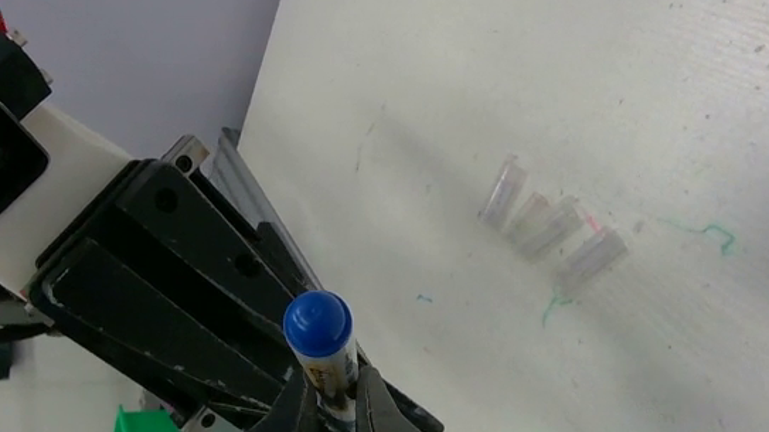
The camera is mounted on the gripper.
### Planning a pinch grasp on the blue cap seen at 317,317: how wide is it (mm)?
12 millimetres wide.

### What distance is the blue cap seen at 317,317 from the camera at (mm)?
It's 99 millimetres away.

